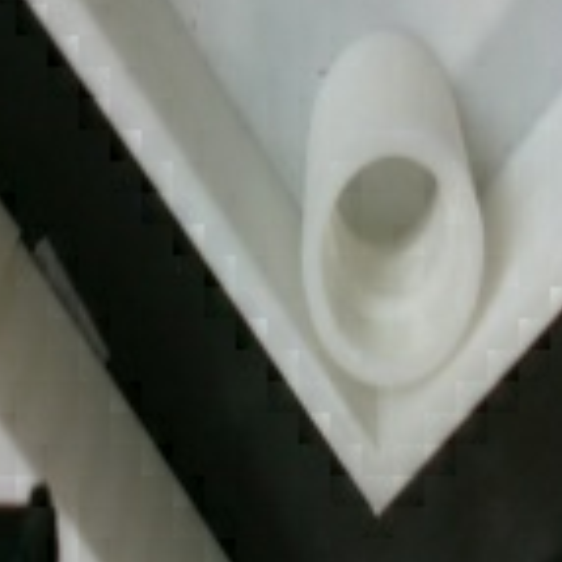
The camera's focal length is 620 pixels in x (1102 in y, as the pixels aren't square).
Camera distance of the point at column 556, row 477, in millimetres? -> 163 mm.
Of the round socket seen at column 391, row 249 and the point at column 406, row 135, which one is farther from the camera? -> The round socket seen at column 391, row 249.
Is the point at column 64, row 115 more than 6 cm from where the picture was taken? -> Yes.
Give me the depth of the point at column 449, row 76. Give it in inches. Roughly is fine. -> 5 in.
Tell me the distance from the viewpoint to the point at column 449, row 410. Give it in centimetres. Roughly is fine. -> 12 cm.
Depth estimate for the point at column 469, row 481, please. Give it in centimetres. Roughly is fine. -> 17 cm.
